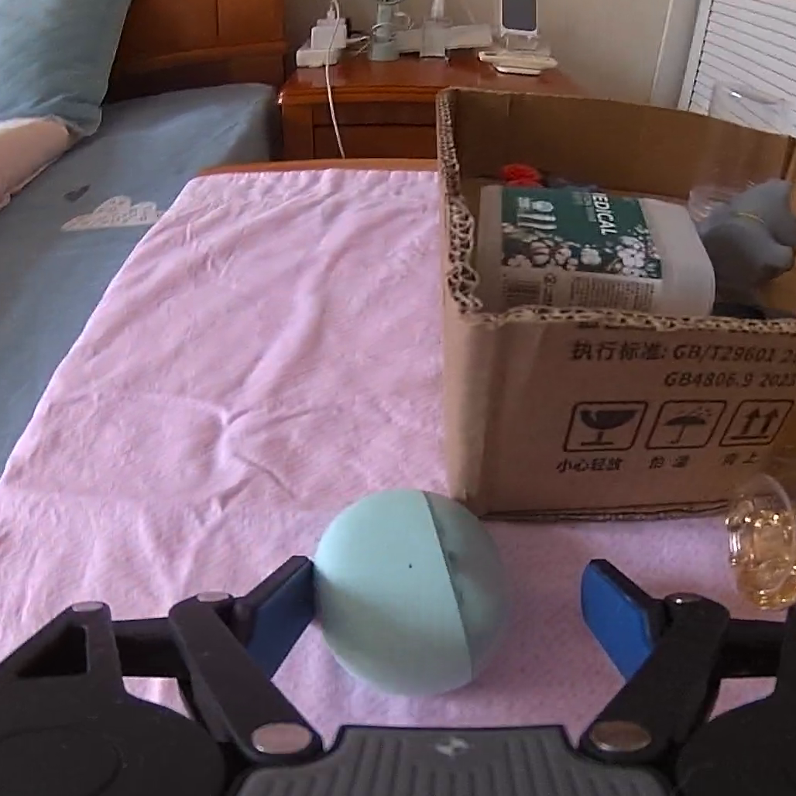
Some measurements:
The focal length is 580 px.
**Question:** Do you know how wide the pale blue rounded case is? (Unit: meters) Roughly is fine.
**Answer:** 0.04 m

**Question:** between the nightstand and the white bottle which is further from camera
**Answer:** the nightstand

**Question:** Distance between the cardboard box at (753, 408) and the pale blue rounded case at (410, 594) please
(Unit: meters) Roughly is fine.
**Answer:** 0.10 m

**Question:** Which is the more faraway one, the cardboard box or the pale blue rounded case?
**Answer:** the cardboard box

